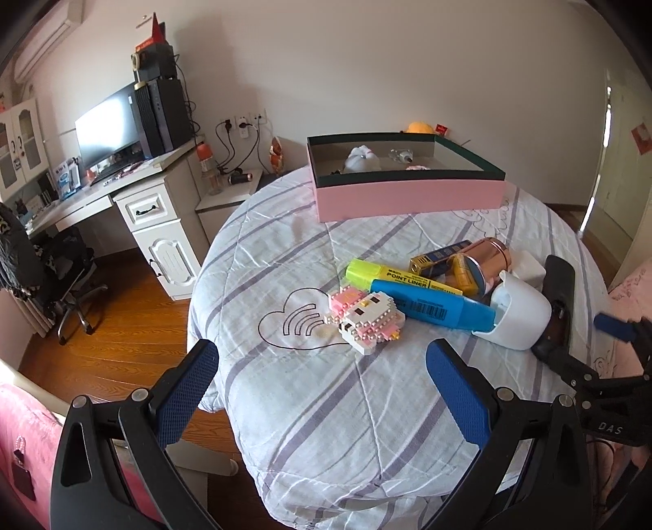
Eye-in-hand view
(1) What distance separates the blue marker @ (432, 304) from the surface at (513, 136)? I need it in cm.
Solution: 195.9
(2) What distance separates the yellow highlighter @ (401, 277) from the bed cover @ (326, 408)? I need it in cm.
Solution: 11.8
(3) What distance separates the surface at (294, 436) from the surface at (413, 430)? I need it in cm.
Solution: 7.2
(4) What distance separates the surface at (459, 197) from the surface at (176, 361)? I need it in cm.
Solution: 116.4
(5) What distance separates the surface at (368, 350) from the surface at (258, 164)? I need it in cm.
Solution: 138.2
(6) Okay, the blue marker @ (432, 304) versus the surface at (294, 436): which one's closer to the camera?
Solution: surface at (294, 436)
